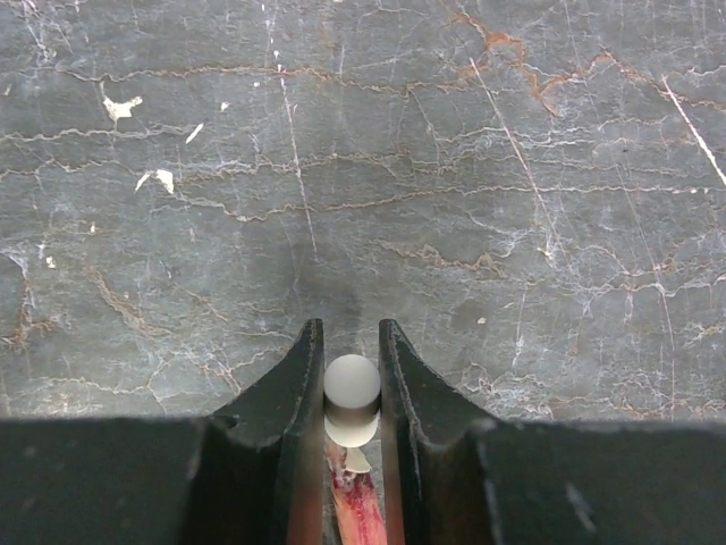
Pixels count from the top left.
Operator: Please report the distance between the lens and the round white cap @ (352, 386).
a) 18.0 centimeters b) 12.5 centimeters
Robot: b
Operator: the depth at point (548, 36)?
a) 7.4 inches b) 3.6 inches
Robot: a
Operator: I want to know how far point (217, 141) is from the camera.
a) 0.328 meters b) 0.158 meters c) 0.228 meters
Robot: b
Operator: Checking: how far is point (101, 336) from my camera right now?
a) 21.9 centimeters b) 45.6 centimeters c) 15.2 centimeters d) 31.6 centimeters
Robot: c
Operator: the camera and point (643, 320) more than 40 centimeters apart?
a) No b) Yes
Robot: a
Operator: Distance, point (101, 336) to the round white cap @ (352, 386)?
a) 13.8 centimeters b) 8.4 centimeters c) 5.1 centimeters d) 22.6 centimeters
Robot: b
